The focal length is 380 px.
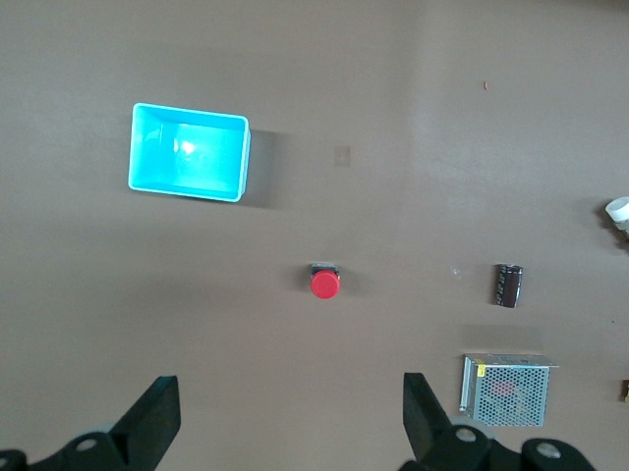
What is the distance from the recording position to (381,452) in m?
0.627

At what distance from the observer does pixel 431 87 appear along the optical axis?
1.783 feet

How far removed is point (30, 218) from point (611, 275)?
0.890m

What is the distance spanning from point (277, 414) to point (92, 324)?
0.324 meters

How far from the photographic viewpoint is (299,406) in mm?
612

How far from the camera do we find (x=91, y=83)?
0.536 meters

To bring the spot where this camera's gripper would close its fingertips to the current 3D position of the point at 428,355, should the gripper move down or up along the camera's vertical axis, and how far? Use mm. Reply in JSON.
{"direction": "down", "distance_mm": 122}

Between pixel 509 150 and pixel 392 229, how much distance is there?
8.13 inches

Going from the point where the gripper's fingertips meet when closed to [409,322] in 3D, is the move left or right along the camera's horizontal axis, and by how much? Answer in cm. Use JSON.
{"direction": "right", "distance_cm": 15.4}

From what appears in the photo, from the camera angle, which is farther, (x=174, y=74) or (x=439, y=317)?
(x=439, y=317)

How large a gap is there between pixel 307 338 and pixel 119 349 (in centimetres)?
29.6

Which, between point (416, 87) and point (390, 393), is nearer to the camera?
point (416, 87)

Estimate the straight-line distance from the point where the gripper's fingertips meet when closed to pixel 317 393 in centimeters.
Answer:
48.2

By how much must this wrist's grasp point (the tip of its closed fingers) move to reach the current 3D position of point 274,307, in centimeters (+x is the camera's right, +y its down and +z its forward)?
(-5.6, 4.3, 42.4)

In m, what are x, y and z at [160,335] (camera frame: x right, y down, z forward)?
(-0.245, 0.149, 0.592)

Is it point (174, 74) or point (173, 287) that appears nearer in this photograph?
point (174, 74)

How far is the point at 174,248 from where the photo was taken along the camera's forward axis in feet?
1.878

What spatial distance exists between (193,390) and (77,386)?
0.185 metres

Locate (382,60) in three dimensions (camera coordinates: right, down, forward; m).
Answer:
(0.092, -0.255, 0.537)

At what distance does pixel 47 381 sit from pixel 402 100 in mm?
699

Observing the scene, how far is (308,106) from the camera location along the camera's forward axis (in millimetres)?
545

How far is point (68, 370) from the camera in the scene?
59.8 cm

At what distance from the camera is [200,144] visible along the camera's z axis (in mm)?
554

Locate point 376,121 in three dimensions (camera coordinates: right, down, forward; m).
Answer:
(0.086, -0.172, 0.549)

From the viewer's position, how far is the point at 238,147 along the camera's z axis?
1.821ft
